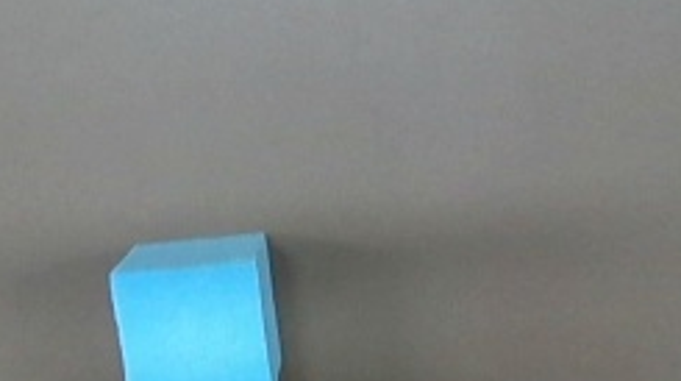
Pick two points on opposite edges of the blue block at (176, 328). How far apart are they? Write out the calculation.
Actual size ≈ 5.9 cm
Edges: (120, 334), (272, 319)
Size in pixels = sqrt((272 - 120)^2 + (334 - 319)^2) = 153 px
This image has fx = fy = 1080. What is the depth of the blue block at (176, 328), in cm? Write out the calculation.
Distance from the camera = focal length * actual size / size in pixels = 1080 * 5.9 / 153 = 41.6 cm
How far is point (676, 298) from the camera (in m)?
0.479
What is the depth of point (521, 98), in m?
0.460
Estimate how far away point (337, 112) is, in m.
0.465
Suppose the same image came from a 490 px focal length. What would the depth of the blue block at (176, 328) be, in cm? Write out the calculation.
Distance from the camera = focal length * actual size / size in pixels = 490 * 5.9 / 153 = 18.9 cm
